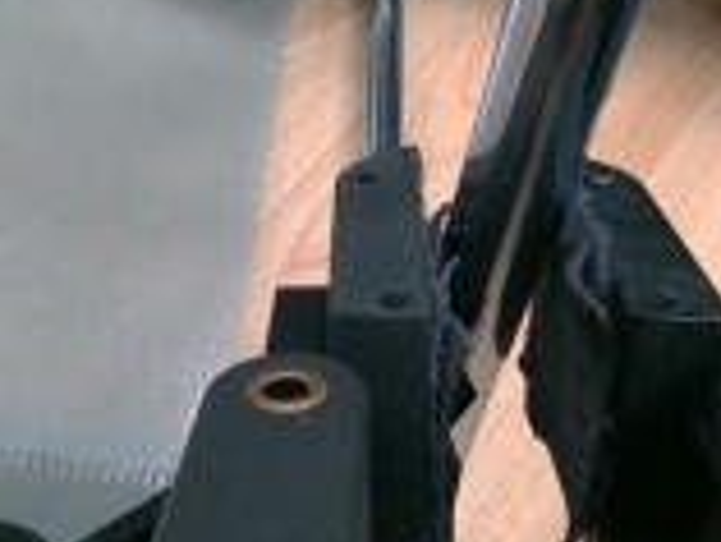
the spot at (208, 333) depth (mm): 189
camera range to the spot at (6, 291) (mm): 188
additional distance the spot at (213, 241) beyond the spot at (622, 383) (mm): 127
